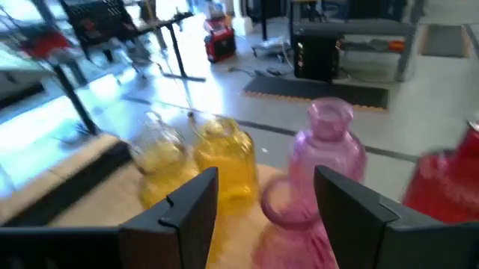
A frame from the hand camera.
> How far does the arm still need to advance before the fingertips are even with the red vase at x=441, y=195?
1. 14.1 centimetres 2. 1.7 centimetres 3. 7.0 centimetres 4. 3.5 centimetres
4. 3.5 centimetres
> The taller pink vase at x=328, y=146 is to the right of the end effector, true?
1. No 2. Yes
2. Yes
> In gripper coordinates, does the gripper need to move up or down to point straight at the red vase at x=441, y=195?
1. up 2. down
2. down
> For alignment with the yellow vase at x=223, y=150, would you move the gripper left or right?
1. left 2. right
1. left
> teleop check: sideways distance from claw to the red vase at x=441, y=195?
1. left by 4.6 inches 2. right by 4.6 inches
2. right by 4.6 inches
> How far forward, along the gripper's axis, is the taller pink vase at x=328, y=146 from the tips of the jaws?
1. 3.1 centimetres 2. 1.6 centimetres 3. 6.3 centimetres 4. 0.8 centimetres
3. 6.3 centimetres
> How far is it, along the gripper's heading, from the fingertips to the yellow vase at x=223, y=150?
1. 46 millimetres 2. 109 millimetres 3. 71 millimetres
2. 109 millimetres
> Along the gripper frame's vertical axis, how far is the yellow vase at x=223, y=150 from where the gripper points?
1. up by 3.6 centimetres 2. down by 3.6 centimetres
2. down by 3.6 centimetres
